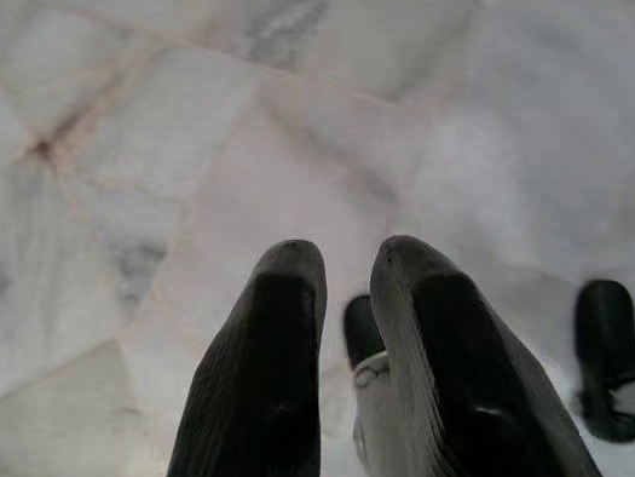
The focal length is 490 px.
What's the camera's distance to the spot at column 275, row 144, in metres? Roughly 0.705 metres.
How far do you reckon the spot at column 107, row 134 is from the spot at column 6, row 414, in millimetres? Roughly 450 millimetres.
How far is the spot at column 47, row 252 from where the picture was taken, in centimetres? Roughly 74.4 centimetres.
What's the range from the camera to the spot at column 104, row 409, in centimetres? Roughly 71.7 centimetres.
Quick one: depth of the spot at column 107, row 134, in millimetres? Roughly 751 millimetres.
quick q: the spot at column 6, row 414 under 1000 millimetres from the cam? Yes.
